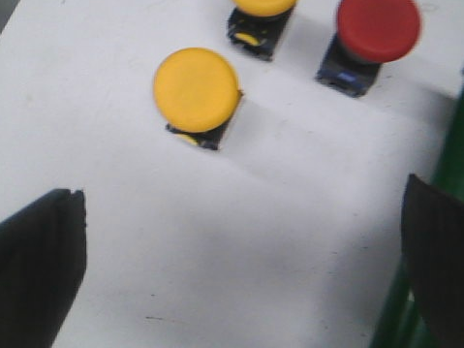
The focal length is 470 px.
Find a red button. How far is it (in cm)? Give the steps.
Position in the image: (378, 18)
Edge pixels: (337, 22), (419, 22)
Size in pixels = 419 - 337 = 82 px
Real size ~ 3.7 cm
Distance = focal length * real size / size in pixels = 470 * 3.7 / 82 = 21.2 cm
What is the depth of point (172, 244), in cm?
26.6
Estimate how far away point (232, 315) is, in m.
0.26
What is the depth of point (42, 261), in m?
0.08
